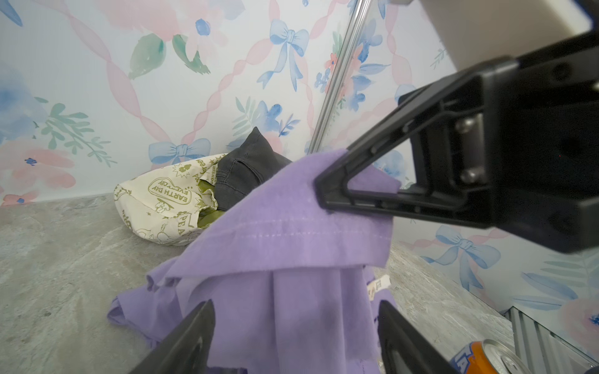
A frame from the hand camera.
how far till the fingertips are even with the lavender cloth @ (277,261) 1.7 cm
